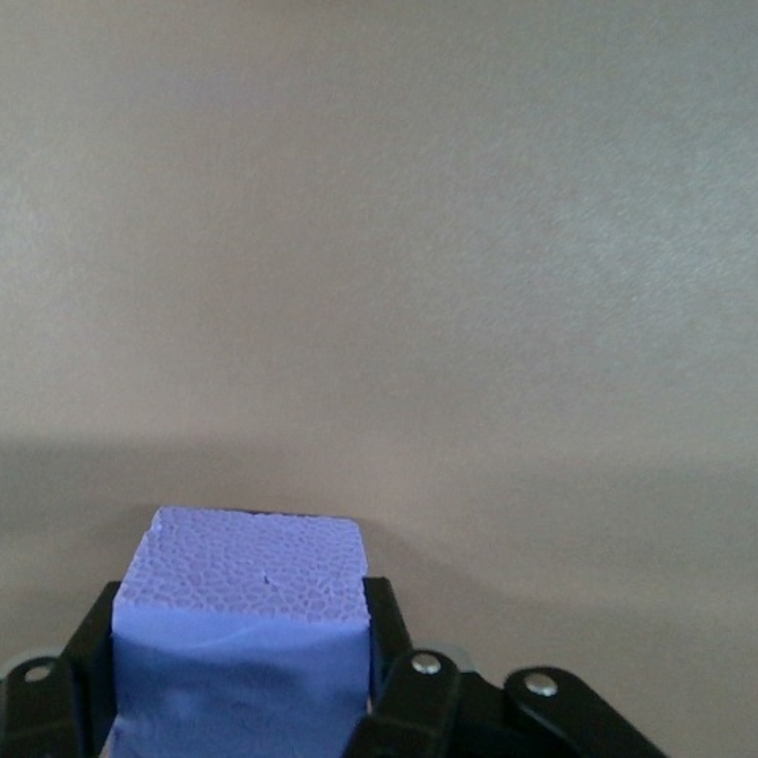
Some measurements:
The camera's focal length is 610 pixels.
Operator: Fingertips to the purple block at <242, 624>, what's the distance?
(1) 3.3 centimetres (2) 1.6 centimetres
Robot: 1
